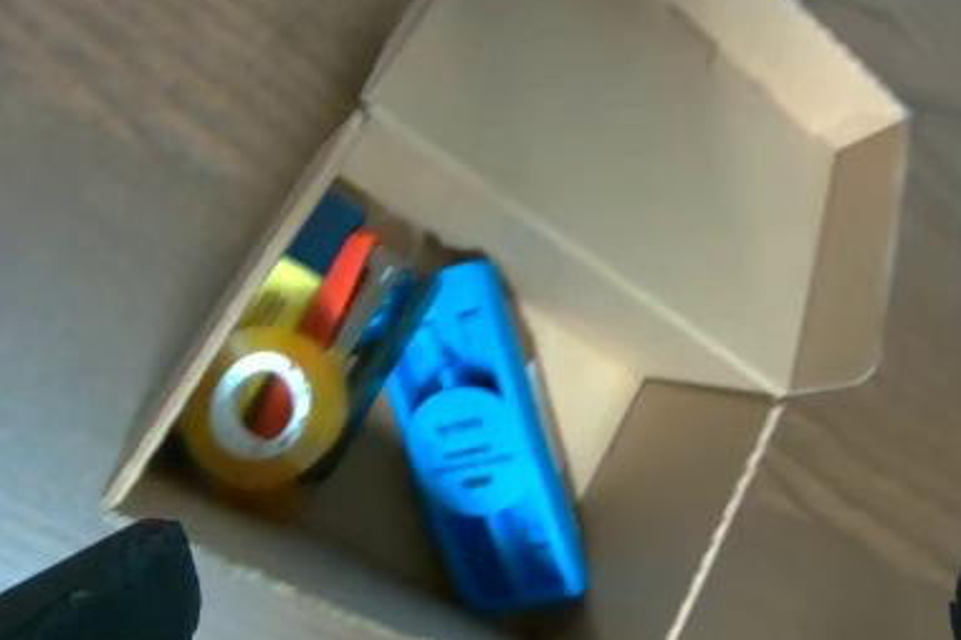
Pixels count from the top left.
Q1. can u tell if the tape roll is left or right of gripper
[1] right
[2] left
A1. [2]

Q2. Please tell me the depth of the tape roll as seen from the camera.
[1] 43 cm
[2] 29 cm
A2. [2]

